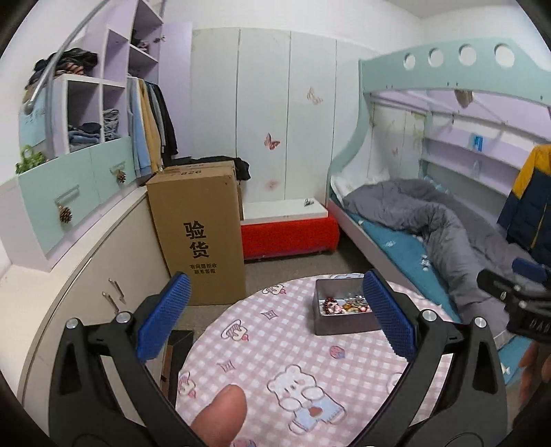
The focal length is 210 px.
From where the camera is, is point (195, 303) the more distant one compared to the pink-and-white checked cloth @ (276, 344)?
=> yes
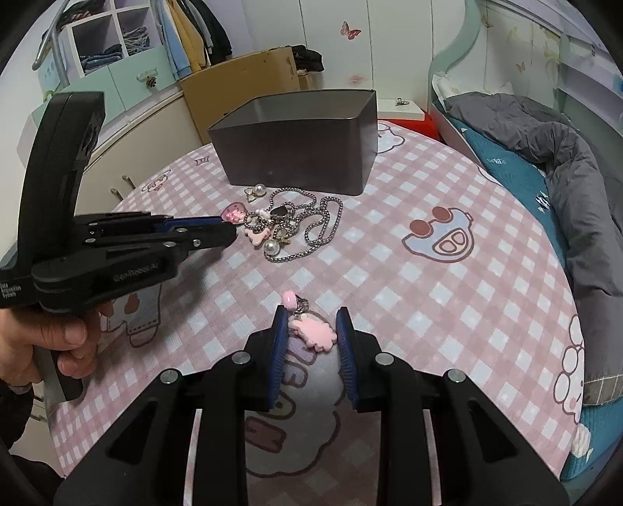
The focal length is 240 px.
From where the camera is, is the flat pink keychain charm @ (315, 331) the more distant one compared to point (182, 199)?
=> no
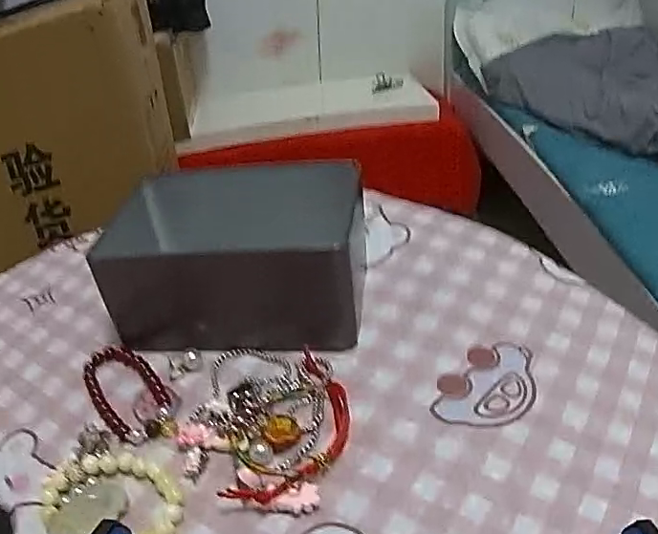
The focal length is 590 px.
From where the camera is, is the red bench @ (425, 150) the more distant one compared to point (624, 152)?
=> yes
